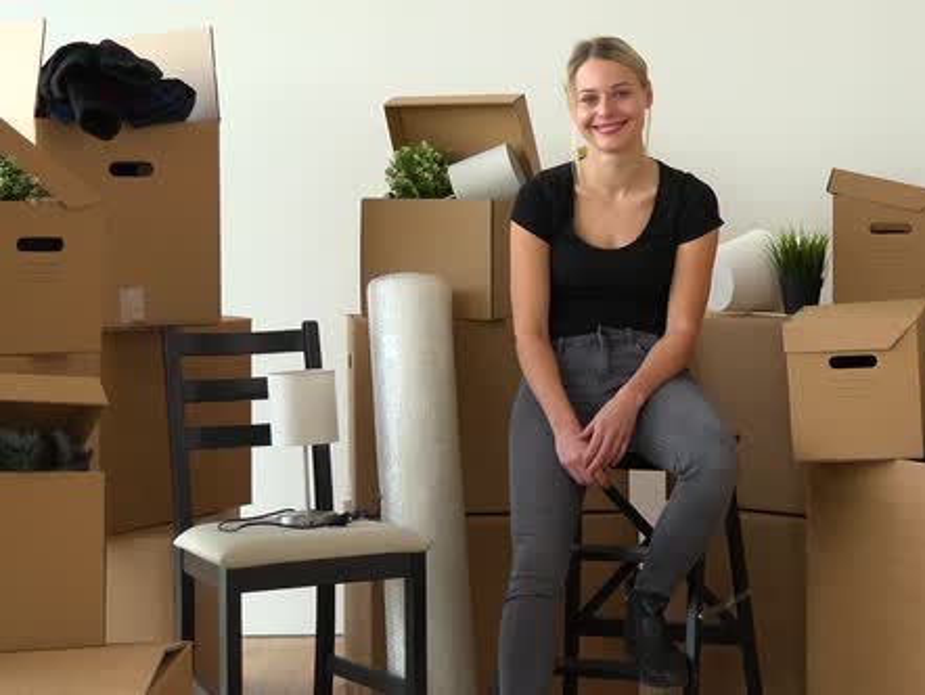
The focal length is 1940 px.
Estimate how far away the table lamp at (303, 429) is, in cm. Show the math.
Opposite edges: (297, 369), (308, 522)
Real span ≈ 25.5 cm
Apparent span = √((308 − 297)² + (522 − 369)²) = 153 px
Distance from the camera = focal length × real span / apparent span = 1940 × 25.5 / 153 = 323.3 cm
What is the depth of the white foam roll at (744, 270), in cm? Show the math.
Opposite edges: (752, 229), (752, 312)
Real span ≈ 15.9 cm
Apparent span = 312 − 229 = 83 px
Distance from the camera = focal length × real span / apparent span = 1940 × 15.9 / 83 = 371.6 cm
